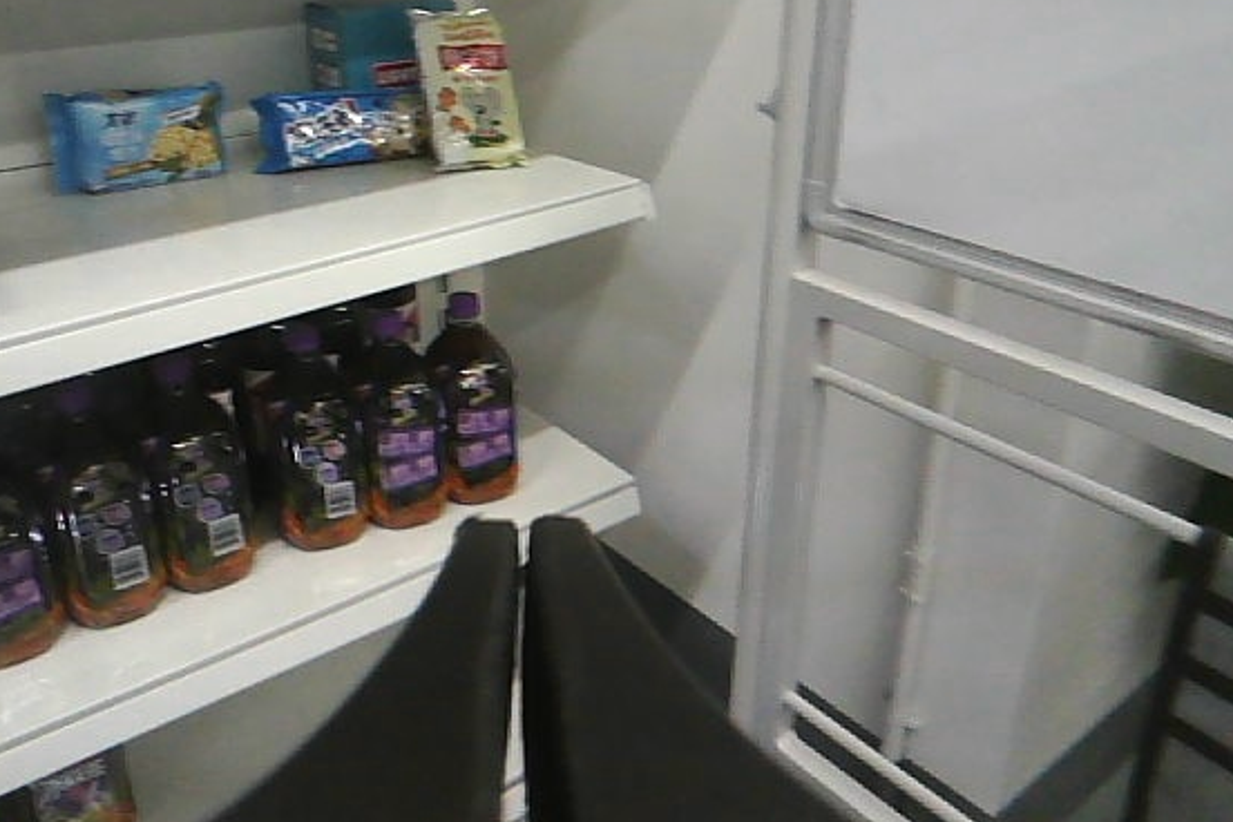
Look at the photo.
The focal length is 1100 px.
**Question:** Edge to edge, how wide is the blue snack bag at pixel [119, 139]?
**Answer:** Close to 8.8 cm.

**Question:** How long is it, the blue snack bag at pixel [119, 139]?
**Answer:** Roughly 14.5 cm.

